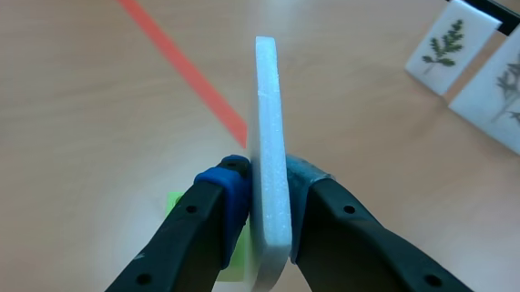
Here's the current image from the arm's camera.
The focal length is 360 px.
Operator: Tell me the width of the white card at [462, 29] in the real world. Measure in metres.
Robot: 0.055
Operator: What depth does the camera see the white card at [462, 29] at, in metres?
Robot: 0.379
